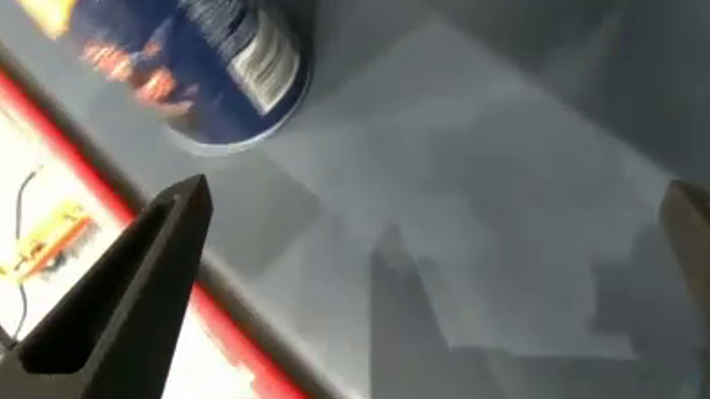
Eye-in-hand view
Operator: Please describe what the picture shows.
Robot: The picture shows a close, slightly blurred view between dark gripper fingers of a grey surface with shadows and a printed can on it, beside a red edge and a bright area containing an orange object.
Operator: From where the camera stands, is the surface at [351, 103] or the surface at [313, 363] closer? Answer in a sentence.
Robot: The closer one is the surface at [313, 363].
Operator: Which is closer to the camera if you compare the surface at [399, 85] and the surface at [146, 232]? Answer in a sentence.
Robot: The surface at [146, 232] is the nearer one.
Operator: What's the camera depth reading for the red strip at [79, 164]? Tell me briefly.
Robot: 0.256 m or so.
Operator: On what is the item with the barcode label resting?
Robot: It is resting on the grey surface.
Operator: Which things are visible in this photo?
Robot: A dark blue cylindrical can, a grey surface, a red strip, dark gripper fingers and a blurry orange object with a dark cord are visible.
